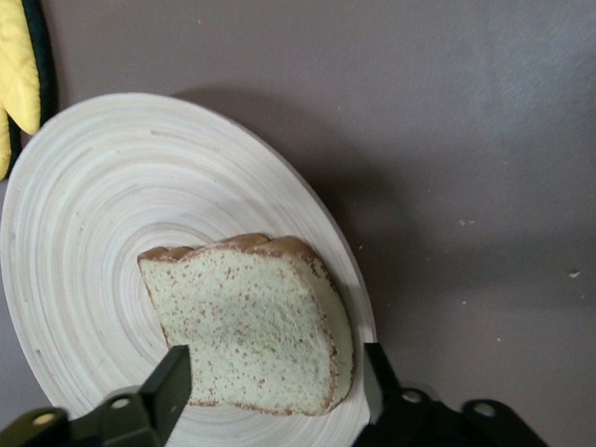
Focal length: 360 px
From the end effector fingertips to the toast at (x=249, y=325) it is 5.4 centimetres.
